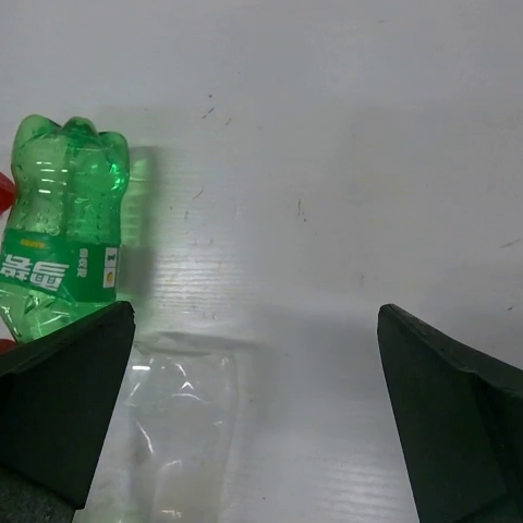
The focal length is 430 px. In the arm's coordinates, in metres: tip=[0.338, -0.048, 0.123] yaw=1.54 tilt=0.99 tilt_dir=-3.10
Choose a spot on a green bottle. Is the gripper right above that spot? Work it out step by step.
Green bottle: pixel (62, 233)
Going straight down, the gripper lands at: (282, 310)
Error right in the image: about -0.109 m
Error up in the image: about 0.040 m
Image right, in the arm's axes = (cos(yaw), sin(yaw)) = (cos(1.54), sin(1.54)) = (0.031, 1.000)
Image up, in the arm's axes = (-sin(yaw), cos(yaw)) = (-1.000, 0.031)
Move = error right * image right + error up * image up = -0.109 * (0.031, 1.000) + 0.040 * (-1.000, 0.031) = (-0.043, -0.108) m
New position = tip + move = (0.338, -0.048) + (-0.043, -0.108) = (0.295, -0.156) m
Length of the move = sqrt((-0.043)^2 + (-0.108)^2) = 0.116 m
Lined up (within 0.02 m)? 0.116 >= 0.02, so no
